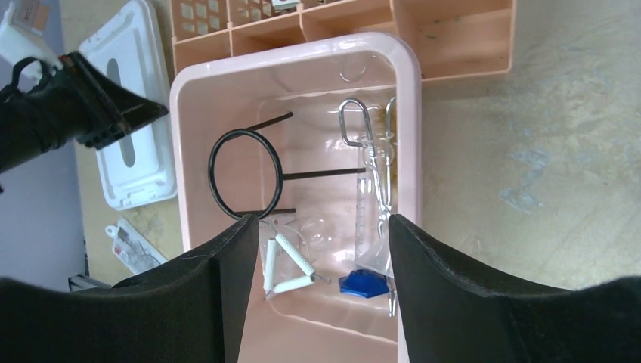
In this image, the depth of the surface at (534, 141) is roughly 0.29 meters.
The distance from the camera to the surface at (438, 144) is 0.33 meters.
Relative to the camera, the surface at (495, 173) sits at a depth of 0.31 meters.
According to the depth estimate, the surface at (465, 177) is 0.32 meters from the camera.
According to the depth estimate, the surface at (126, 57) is 0.50 meters from the camera.
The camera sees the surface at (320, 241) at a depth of 0.41 meters.
